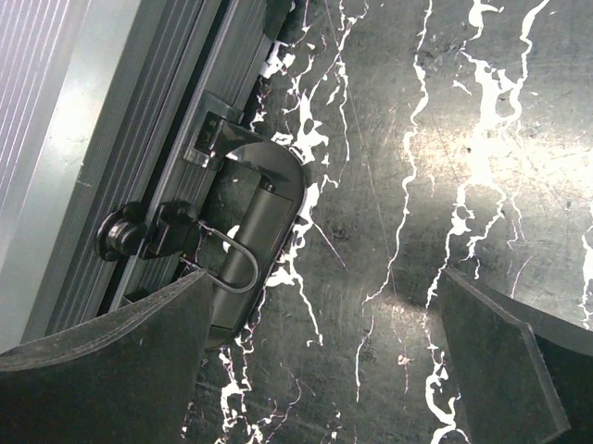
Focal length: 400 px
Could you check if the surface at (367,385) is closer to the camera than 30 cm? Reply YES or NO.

YES

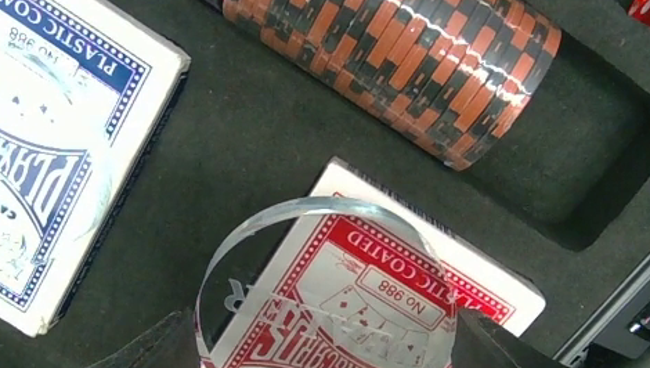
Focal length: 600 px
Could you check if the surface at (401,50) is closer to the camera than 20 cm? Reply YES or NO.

YES

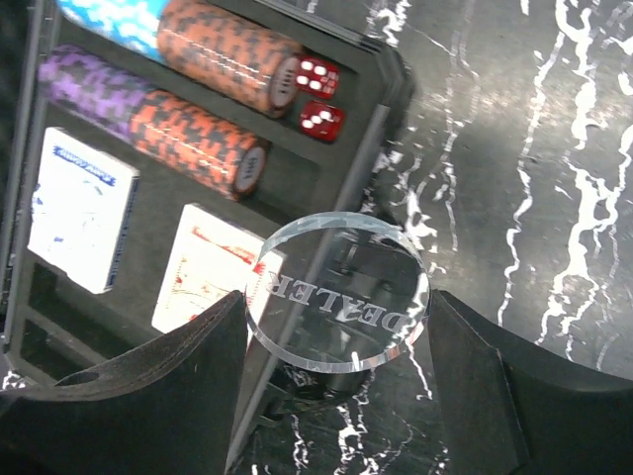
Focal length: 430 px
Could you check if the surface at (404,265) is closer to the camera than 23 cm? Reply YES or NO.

YES

